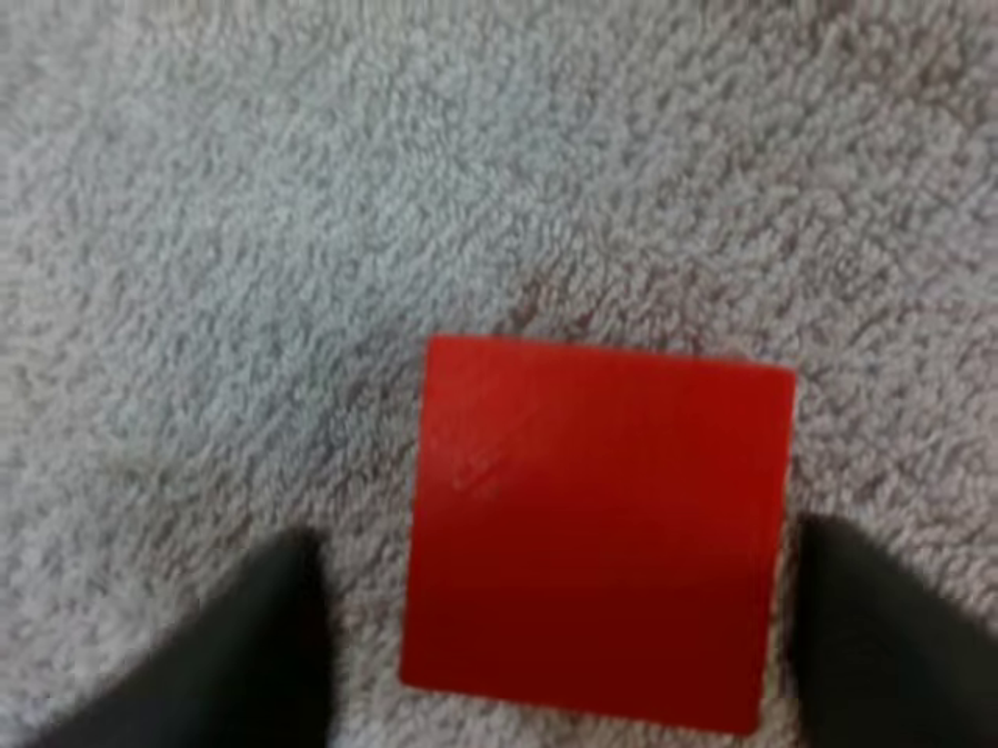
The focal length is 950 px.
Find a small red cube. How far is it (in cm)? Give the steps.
Pixel: (598, 518)
Endpoints: (416, 514), (777, 551)
Size in pixels = √((777 − 416)² + (551 − 514)²) = 363 px
Physical size ≈ 4.2 cm
Depth = focal length × physical size ÷ size in pixels = 950 × 4.2 ÷ 363 = 11.0 cm
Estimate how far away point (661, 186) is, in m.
0.14
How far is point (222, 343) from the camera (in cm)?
14.9
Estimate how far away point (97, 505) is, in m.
0.15
